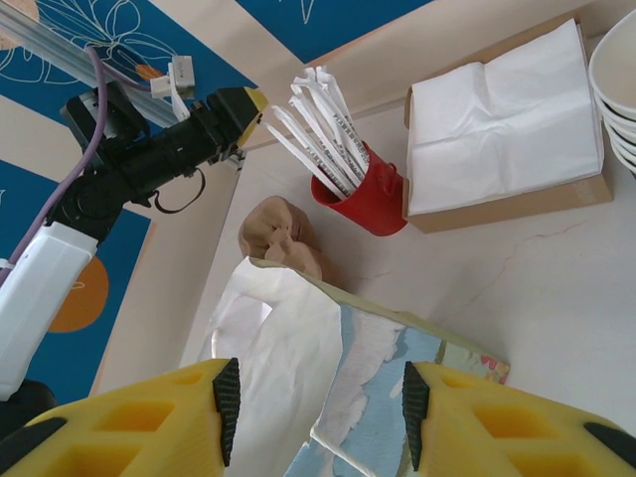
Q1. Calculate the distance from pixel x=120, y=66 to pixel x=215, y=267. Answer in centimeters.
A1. About 44.6 cm, straight-line.

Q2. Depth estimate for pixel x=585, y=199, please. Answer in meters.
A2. It's roughly 0.383 m from the lens.

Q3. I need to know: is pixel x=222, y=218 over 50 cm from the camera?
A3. yes

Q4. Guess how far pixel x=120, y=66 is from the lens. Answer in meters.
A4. 0.764 m or so.

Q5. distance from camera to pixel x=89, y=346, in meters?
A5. Approximately 0.764 m.

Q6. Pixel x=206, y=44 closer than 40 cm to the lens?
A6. no

